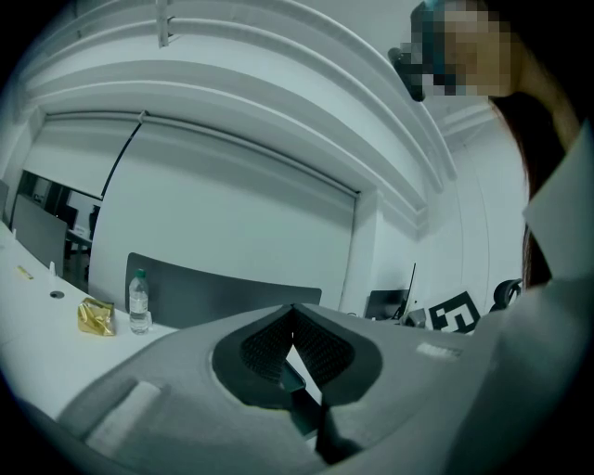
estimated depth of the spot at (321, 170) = 39.3 inches
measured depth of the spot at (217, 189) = 28.4 inches
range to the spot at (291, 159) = 36.0 inches
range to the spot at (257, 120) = 25.3 inches
